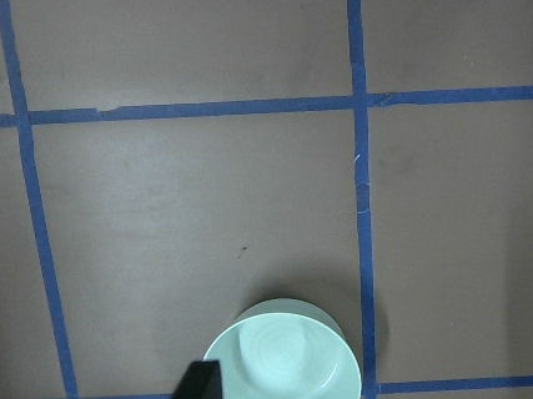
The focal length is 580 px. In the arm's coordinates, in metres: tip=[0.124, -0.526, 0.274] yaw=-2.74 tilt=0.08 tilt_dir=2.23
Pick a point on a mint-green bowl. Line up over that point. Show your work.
Mint-green bowl: at (287, 359)
Spot straight below the gripper: (363, 173)
Offset right in the image ≈ -0.064 m
Offset up in the image ≈ -0.152 m
Image right, in the arm's axes = (cos(yaw), sin(yaw)) = (cos(-2.74), sin(-2.74)) = (-0.920, -0.391)
Image up, in the arm's axes = (-sin(yaw), cos(yaw)) = (0.391, -0.920)
Move = offset right * image right + offset up * image up = -0.064 * (-0.920, -0.391) + (-0.152) * (0.391, -0.920) = (-0.001, 0.165) m
Target = tip + move = (0.124, -0.526) + (-0.001, 0.165) = (0.123, -0.361) m
Length of the move = sqrt((-0.001)^2 + 0.165^2) = 0.165 m
Lined up already (within 0.02 m)? 0.165 >= 0.02, so no
